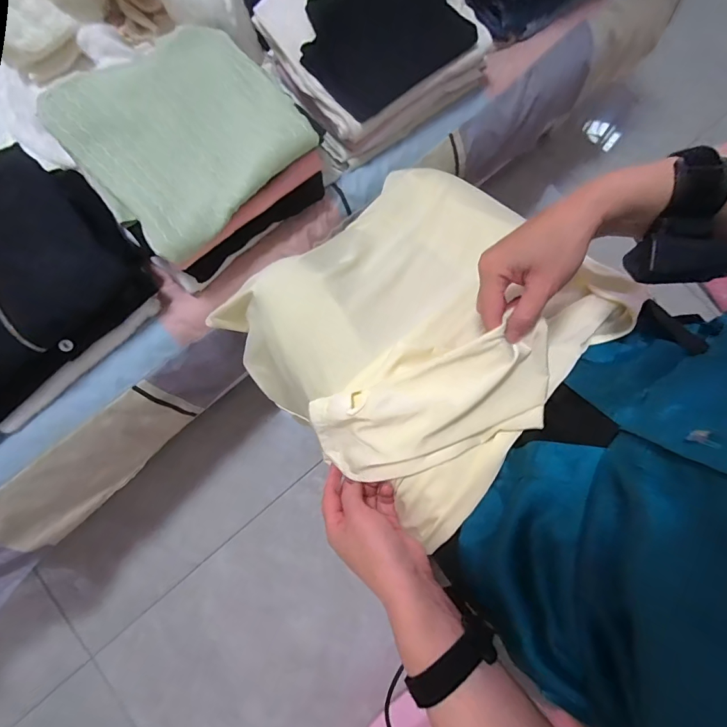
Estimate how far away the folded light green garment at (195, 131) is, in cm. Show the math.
Endpoints: (75, 73), (211, 240)
Real span ~ 25.9 cm
Span in the image = sqrt((211 - 75)**2 + (240 - 73)**2) = 215 px
Focal length ~ 400 px
Distance = focal length * real span / span in the image = 400 * 25.9 / 215 = 48.2 cm
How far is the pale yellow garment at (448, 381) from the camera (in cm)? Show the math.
Endpoints: (632, 280), (404, 528)
Real span ~ 35.3 cm
Span in the image = sqrt((632 - 404)**2 + (528 - 280)**2) = 337 px
Distance = focal length * real span / span in the image = 400 * 35.3 / 337 = 41.9 cm
